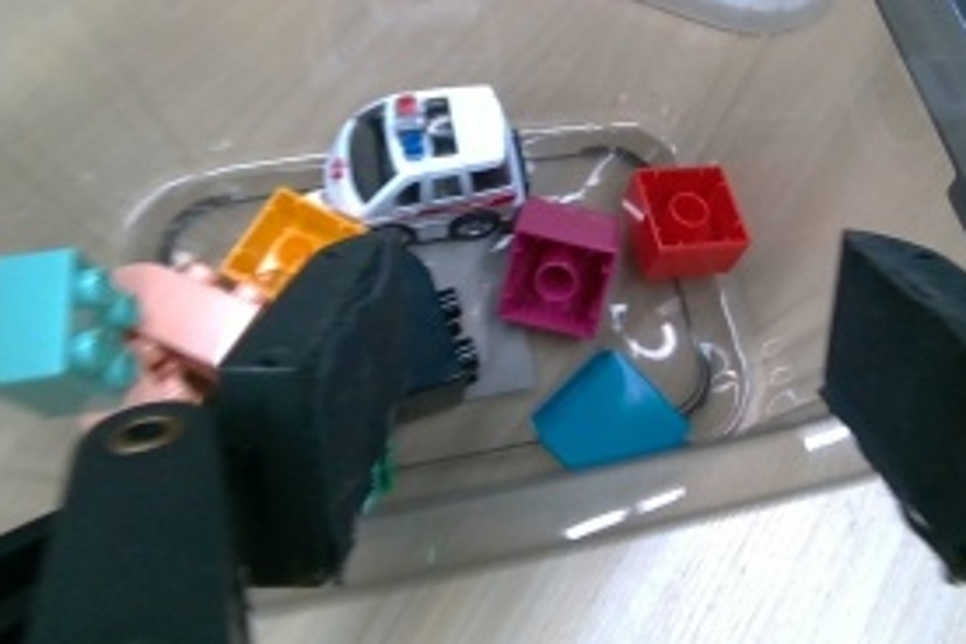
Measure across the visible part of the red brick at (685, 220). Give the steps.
Actual span ≈ 3.9 cm
Edge pixels: (679, 164), (693, 279)
Apparent span = √((693 − 679)² + (279 − 164)²) = 116 px
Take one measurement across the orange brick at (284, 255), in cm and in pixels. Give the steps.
Actual span ≈ 3.3 cm
Edge pixels: (256, 293), (324, 204)
Apparent span = √((324 − 256)² + (293 − 204)²) = 112 px
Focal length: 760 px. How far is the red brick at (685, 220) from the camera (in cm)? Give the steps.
Distance from the camera = focal length × actual span / apparent span = 760 × 3.9 / 116 = 25.6 cm
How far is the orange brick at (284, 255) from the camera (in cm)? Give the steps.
Distance from the camera = focal length × actual span / apparent span = 760 × 3.3 / 112 = 22.4 cm
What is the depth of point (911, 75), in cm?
17.1
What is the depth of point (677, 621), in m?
0.221
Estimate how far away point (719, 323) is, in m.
0.261
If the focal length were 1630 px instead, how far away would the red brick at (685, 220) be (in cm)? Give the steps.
Distance from the camera = focal length × actual span / apparent span = 1630 × 3.9 / 116 = 54.8 cm
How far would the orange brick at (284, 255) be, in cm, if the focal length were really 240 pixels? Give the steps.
Distance from the camera = focal length × actual span / apparent span = 240 × 3.3 / 112 = 7.1 cm
